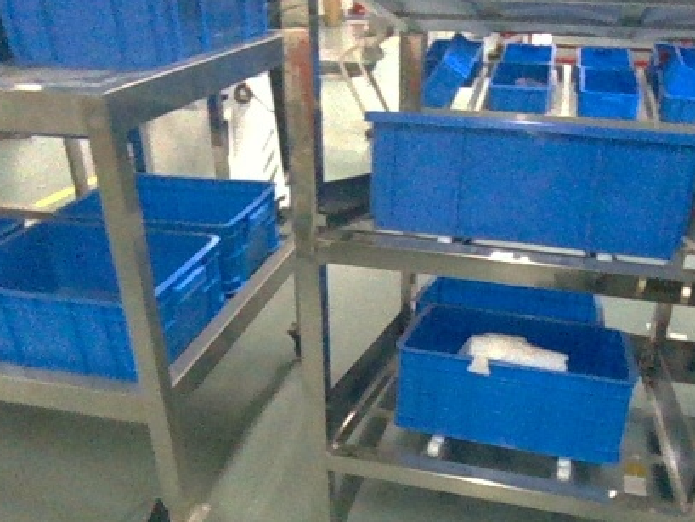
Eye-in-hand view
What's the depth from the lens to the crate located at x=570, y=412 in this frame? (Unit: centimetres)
120.3 centimetres.
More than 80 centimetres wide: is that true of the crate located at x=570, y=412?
No.
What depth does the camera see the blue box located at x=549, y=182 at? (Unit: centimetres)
96.8 centimetres.
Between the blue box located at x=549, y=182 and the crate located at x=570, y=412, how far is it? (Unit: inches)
16.8 inches.
